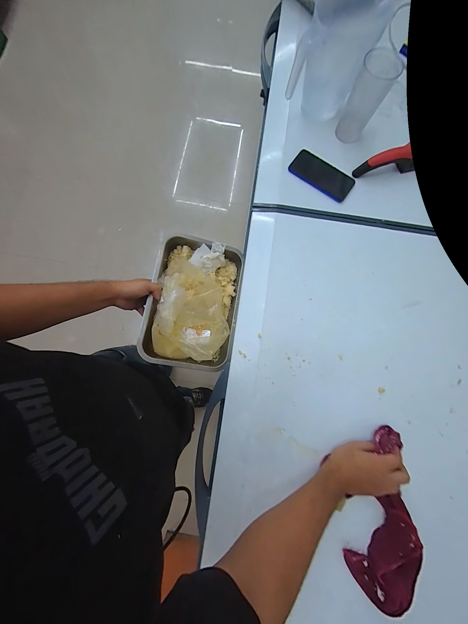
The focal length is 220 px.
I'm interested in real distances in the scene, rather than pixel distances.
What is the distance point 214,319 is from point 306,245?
28.9cm

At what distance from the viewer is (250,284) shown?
0.524 m

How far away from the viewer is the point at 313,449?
0.442 m

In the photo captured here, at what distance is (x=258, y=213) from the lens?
559mm

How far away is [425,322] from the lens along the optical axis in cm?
51.3

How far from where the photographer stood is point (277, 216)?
1.833ft

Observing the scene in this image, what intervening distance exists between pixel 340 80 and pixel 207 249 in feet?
1.641

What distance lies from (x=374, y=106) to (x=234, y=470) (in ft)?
2.868

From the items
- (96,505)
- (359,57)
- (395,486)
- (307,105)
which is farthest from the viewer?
(307,105)

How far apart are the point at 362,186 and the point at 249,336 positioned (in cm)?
48.7

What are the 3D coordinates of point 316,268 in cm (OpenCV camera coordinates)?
(19.6, -10.3, 53.1)

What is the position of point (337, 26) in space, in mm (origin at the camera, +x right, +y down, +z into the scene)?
(227, -624, 488)

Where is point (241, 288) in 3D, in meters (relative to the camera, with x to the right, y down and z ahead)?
(0.017, -0.057, 0.530)

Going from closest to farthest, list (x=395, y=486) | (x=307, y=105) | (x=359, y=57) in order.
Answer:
(x=395, y=486), (x=359, y=57), (x=307, y=105)

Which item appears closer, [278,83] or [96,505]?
[96,505]

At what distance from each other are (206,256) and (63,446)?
44.2cm

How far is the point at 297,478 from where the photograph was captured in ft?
1.402

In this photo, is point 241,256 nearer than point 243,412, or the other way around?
point 243,412

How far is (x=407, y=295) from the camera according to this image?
52.1 cm

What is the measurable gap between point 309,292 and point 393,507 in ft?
1.460

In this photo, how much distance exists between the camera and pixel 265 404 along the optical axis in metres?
0.473

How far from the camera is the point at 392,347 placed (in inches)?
19.49
